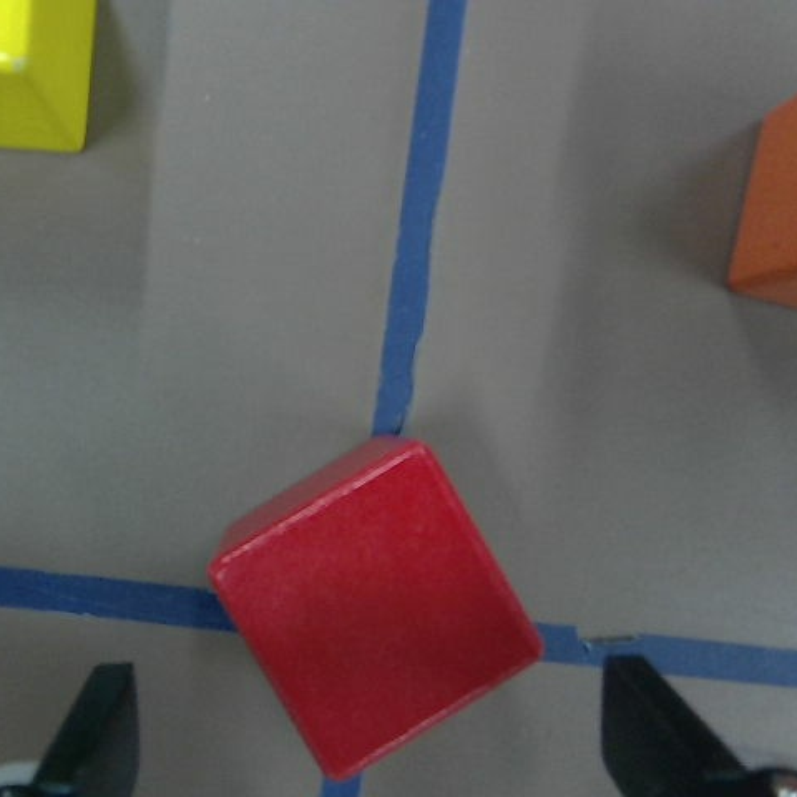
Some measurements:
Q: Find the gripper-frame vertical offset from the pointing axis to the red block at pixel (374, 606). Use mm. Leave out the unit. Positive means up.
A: 20
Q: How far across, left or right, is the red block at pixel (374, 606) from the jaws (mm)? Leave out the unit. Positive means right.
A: 1
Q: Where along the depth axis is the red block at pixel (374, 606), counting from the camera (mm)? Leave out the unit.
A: 146
